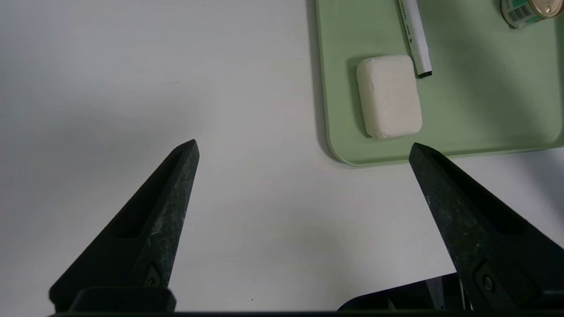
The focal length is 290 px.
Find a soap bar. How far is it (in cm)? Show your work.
Location: (390, 104)
Opposite edges: (382, 56), (396, 136)
Size in the image = √((396 - 382)² + (136 - 56)²) = 81 px
Physical size ≈ 8.4 cm
Depth = focal length × physical size / size in the image = 290 × 8.4 / 81 = 30.1 cm
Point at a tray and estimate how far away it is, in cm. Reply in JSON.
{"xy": [490, 93], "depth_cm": 36.6}
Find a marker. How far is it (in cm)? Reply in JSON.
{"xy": [414, 20], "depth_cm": 32.1}
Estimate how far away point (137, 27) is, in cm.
25.6
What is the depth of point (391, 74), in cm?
29.5
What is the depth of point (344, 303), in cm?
30.3
